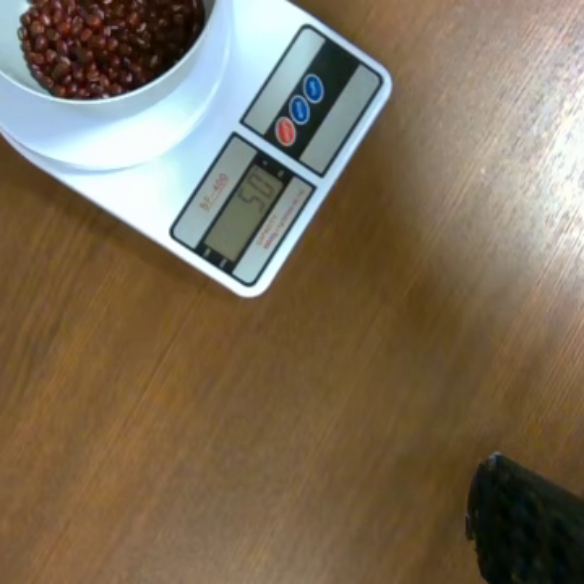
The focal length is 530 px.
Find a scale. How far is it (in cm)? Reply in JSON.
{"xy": [211, 169], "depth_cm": 29.0}
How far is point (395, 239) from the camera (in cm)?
30.7
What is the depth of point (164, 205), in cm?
28.8
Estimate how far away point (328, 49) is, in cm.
29.4
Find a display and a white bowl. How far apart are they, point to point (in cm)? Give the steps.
Display: pixel (244, 213), depth ~ 29.2 cm
White bowl: pixel (2, 57), depth ~ 25.7 cm
Offset in the image plane ~ 14.0 cm
Depth offset = 29.2 - 25.7 = 3.5 cm
Total distance = sqrt(offset in the image plane**2 + depth offset**2) = sqrt(14.0**2 + 3.5**2) = 14.4 cm
